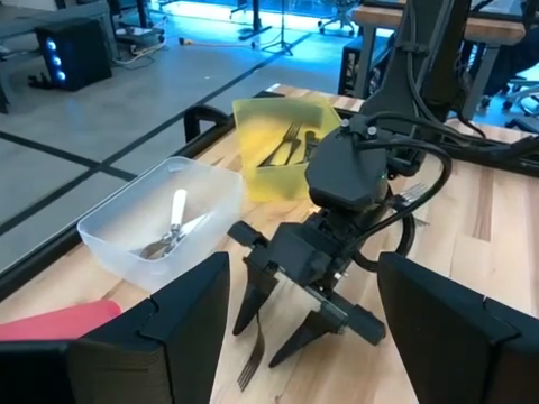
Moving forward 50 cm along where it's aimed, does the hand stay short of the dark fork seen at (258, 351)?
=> no
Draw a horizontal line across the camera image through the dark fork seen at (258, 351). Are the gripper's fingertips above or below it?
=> above
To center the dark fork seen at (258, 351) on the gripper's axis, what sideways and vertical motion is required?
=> left: 0.023 m, then down: 0.206 m
